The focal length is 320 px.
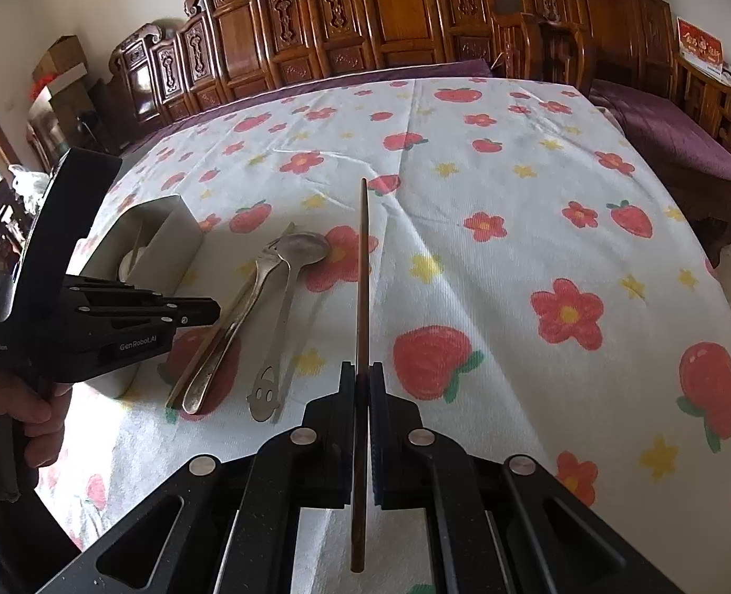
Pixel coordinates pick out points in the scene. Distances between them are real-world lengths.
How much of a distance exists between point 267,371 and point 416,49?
48.17 inches

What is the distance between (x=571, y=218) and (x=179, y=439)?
352 millimetres

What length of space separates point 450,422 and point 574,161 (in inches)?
12.18

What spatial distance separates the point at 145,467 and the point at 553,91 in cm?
74.4

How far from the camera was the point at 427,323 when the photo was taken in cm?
20.3

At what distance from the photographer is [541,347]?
6.91 inches

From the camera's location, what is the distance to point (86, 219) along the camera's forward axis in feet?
0.326

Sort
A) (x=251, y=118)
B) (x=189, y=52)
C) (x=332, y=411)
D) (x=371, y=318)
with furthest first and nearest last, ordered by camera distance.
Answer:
(x=189, y=52)
(x=251, y=118)
(x=371, y=318)
(x=332, y=411)

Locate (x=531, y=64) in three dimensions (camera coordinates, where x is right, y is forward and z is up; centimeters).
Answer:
(35.2, 48.3, 48.6)

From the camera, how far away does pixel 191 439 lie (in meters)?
0.181

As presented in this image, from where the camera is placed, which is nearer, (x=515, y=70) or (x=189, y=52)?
(x=515, y=70)

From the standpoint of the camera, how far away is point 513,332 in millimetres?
186

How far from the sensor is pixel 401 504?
0.067 m

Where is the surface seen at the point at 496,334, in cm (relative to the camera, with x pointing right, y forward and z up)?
(8.1, 18.8, -2.3)

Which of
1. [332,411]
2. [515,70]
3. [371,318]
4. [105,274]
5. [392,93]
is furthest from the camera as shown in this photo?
[515,70]

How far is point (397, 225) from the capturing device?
0.264 metres

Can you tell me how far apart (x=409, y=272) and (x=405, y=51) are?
1141 millimetres

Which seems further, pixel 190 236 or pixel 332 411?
pixel 190 236

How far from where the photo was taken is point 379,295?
0.223 meters

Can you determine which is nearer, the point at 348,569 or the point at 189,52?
the point at 348,569

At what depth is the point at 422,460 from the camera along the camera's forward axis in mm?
73

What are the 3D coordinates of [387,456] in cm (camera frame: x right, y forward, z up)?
(0.6, 7.5, -4.0)

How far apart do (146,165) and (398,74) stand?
81.9 centimetres
